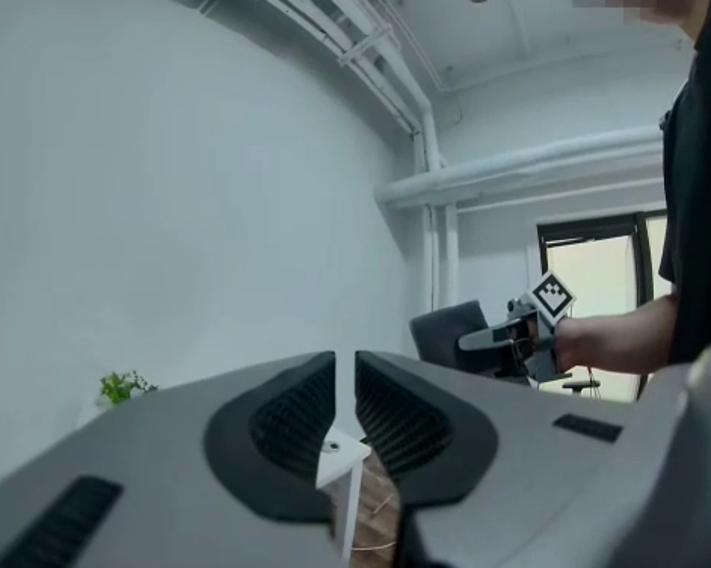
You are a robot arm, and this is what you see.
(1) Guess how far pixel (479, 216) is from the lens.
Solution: 67.3 in
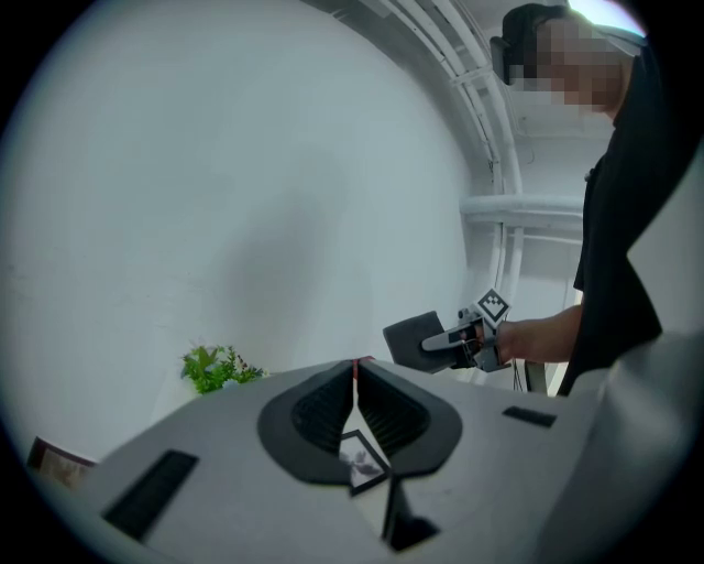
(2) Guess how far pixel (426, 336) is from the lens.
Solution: 12.3 in
